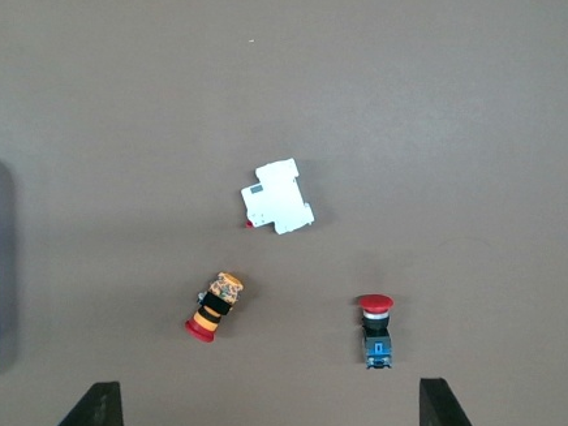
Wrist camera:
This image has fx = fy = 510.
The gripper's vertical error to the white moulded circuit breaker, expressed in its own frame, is twenty millimetres up.
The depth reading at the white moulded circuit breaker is five hundred fifty-four millimetres.
